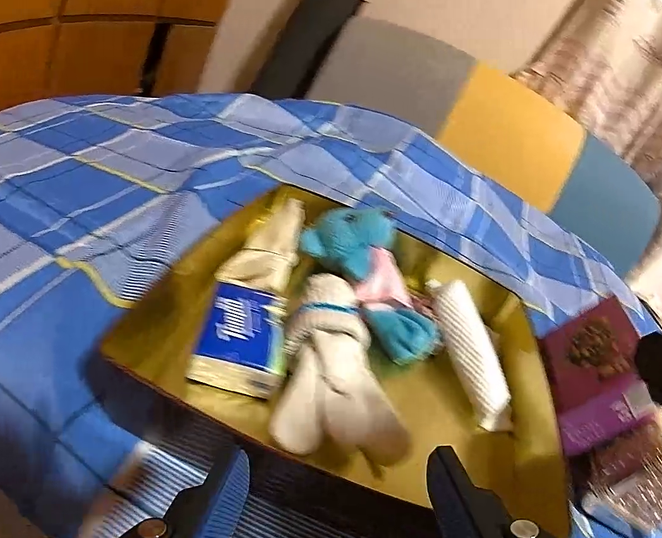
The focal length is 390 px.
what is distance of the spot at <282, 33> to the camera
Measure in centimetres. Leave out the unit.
109.6
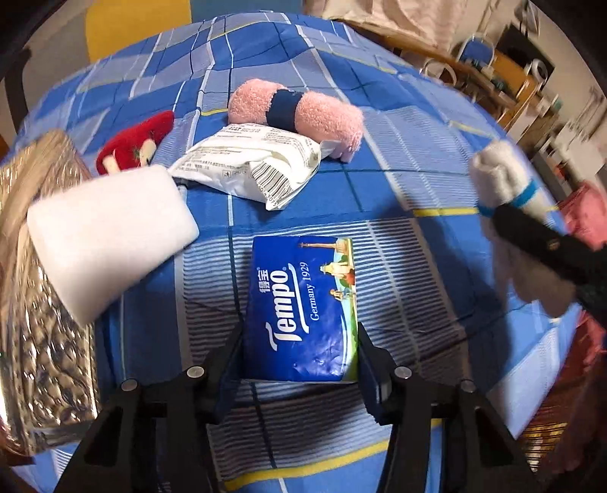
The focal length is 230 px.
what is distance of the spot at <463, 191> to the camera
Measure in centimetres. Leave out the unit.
19.6
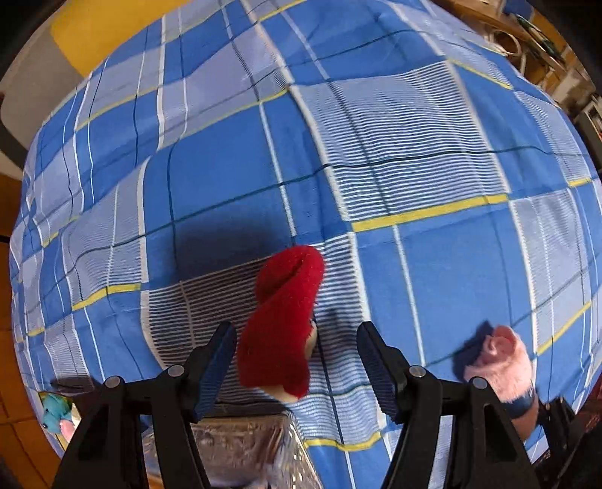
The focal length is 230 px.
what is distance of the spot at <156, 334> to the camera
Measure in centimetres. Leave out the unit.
15.4
